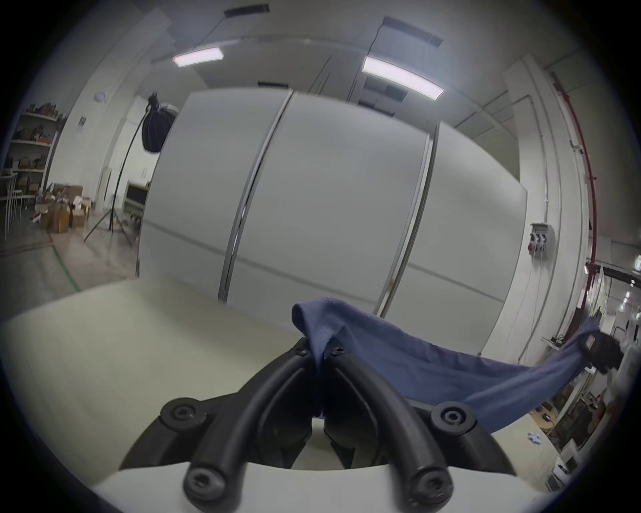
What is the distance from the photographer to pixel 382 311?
1140mm

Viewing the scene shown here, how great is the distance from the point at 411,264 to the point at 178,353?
3.977ft

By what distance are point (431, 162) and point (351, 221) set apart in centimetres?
70.3

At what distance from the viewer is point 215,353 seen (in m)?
0.47

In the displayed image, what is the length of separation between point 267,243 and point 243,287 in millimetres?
331

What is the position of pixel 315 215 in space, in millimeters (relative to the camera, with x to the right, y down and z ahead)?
(-26, -241, 1086)

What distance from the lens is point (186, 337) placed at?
0.47m

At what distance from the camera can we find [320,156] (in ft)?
3.42

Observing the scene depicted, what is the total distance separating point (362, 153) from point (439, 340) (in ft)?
4.62

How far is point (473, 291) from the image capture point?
110.5cm

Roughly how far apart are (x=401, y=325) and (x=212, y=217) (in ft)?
4.68

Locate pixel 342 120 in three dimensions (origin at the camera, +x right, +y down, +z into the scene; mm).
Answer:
(140, -882, 1008)

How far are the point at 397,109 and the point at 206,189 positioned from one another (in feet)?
21.03

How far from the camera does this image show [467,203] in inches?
40.56

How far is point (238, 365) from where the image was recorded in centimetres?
46.6

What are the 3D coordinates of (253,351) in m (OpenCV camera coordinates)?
(-0.226, 0.315, 0.562)

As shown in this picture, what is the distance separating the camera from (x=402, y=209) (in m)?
1.06

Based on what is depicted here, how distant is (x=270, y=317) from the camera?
117.5 cm
